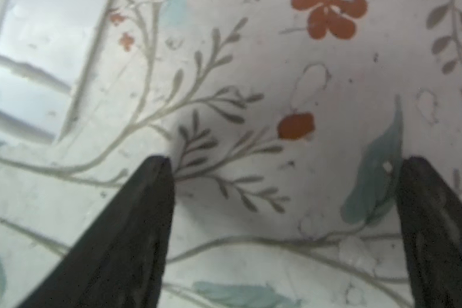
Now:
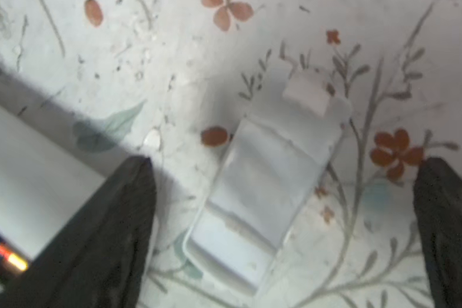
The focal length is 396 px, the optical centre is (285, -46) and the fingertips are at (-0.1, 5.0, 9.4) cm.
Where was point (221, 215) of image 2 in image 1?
[8, 65]
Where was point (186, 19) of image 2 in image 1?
out of view
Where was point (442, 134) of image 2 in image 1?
out of view
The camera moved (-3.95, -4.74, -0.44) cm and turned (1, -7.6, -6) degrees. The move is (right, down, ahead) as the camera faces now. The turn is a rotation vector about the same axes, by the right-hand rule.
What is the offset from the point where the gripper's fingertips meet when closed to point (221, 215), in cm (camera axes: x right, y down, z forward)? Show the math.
Same point in image 1: (8, 65)
Lens distortion: small
With the camera's turn undone = (8, 65) rotated by (-1, 7.6, 6) degrees = (70, 39)
Shift in y = 39 − 215 = -176 px
Pixels from centre = 39 − (-46) = 85 px
Depth = (focal length × move down − pixels from centre × move ahead) / shift = (396 × (-4.74) − 85 × (-0.44)) / (-176) = (-1877.04 − (-37.4)) / (-176) = -1839.64 / (-176) = 10.5 cm
Right of the camera ≈ -1.7 cm
Down from the camera ≈ 6.5 cm
From the fingertips = (right, down, depth) − fingertips = (-1.7, 6.5, 10.5) − (-0.1, 5.0, 9.4) = (-1.6, 1.5, 1.1) cm
Between the fingers? maybe
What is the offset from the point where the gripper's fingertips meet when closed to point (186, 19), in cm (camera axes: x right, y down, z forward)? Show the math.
Same point in image 1: out of view, so can't triangulate
Estimated depth ≈ 11.2 cm
Right of the camera = (x − centre x) × depth / focal length = (186 − 285) × 11.2 / 396 = -2.8 cm
Down from the camera = (y − centre y) × depth / focal length = (19 − (-46)) × 11.2 / 396 = 1.8 cm
From the fingertips = (right, down, depth) − fingertips = (-2.8, 1.8, 11.2) − (-0.1, 5.0, 9.4) = (-2.7, -3.2, 1.8) cm
Between the fingers? no
